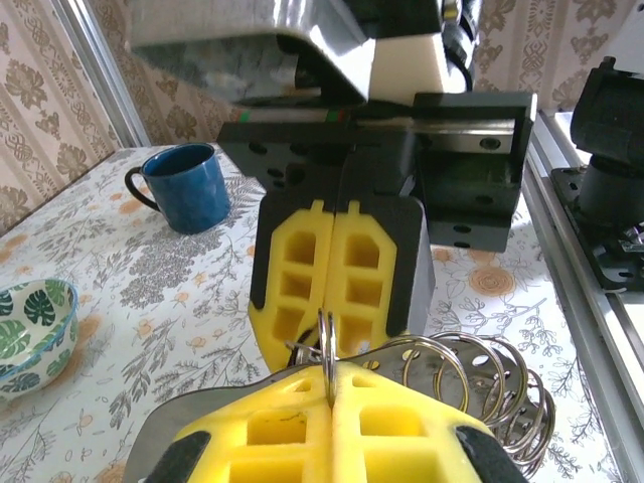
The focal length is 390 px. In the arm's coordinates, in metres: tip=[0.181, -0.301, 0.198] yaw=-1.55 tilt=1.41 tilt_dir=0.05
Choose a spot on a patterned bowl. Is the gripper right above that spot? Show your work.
Patterned bowl: pixel (38, 322)
Spot straight below the gripper: below the picture
Gap right in the picture ≈ -0.308 m
Gap up in the picture ≈ 0.201 m
Picture right, in the arm's axes = (cos(yaw), sin(yaw)) = (cos(-1.55), sin(-1.55)) = (0.021, -1.000)
Picture up, in the arm's axes = (-sin(yaw), cos(yaw)) = (1.000, 0.021)
Move = gap right × picture right + gap up × picture up = -0.308 × (0.021, -1.000) + 0.201 × (1.000, 0.021) = (0.195, 0.312) m
Goal = tip + move = (0.181, -0.301) + (0.195, 0.312) = (0.376, 0.011) m
Length of the move = √(0.195² + 0.312²) = 0.368 m
Lined up (within 0.02 m)? 0.368 ≥ 0.02, so no
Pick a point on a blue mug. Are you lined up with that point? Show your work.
Blue mug: pixel (184, 178)
Spot straight below the gripper: below the picture
Gap right in the picture ≈ -0.178 m
Gap up in the picture ≈ 0.342 m
Picture right, in the arm's axes = (cos(yaw), sin(yaw)) = (cos(-1.55), sin(-1.55)) = (0.021, -1.000)
Picture up, in the arm's axes = (-sin(yaw), cos(yaw)) = (1.000, 0.021)
Move = gap right × picture right + gap up × picture up = -0.178 × (0.021, -1.000) + 0.342 × (1.000, 0.021) = (0.338, 0.185) m
Goal = tip + move = (0.181, -0.301) + (0.338, 0.185) = (0.519, -0.116) m
Length of the move = √(0.338² + 0.185²) = 0.385 m
Lined up (within 0.02 m)? 0.385 ≥ 0.02, so no
